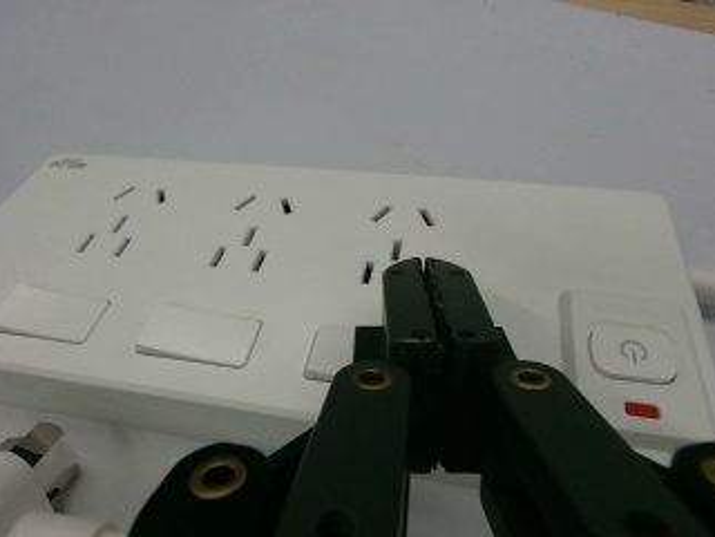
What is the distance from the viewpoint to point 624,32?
0.258 metres

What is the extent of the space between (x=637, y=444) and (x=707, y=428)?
14 millimetres

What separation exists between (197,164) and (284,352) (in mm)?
87

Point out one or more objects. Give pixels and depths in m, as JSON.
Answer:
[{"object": "round power button", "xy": [633, 350], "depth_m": 0.104}]

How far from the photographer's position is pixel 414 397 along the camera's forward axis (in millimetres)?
78

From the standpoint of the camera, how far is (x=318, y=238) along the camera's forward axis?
14.1 centimetres

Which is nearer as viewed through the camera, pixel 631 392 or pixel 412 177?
pixel 631 392

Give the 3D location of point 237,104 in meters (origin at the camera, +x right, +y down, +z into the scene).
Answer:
(-0.059, -0.082, 0.244)

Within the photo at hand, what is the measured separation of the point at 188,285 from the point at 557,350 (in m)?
0.096

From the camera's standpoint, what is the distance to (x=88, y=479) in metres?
0.125

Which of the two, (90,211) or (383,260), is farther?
(90,211)

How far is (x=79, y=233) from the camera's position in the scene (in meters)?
0.153

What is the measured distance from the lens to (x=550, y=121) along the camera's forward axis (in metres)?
0.209

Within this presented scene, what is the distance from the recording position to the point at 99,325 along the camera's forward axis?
0.421ft

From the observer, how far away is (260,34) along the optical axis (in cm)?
29.7

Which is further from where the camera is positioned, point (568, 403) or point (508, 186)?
point (508, 186)

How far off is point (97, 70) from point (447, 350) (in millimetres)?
292

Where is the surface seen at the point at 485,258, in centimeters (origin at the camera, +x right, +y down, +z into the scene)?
(3.5, -0.3, 12.9)
